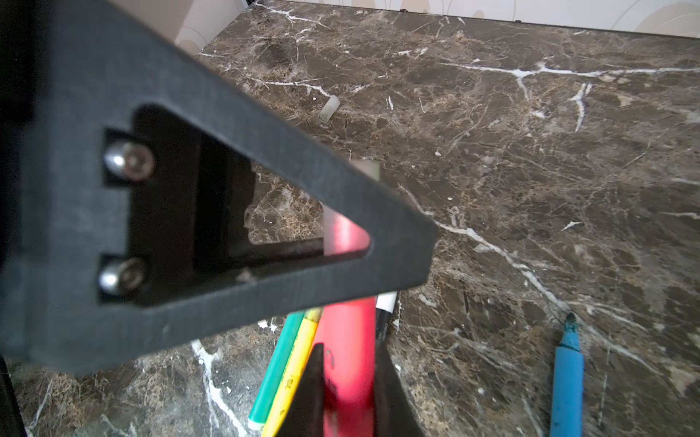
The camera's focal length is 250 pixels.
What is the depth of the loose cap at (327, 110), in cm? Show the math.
Real span ≈ 4.1 cm
Endpoints: (321, 121), (337, 97)
Span in the image = √((337 - 321)² + (121 - 97)²) = 29 px
Distance = focal length × real span / span in the image = 250 × 4.1 / 29 = 35.3 cm
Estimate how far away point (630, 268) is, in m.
0.193
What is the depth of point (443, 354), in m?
0.196
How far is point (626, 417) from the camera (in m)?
0.158
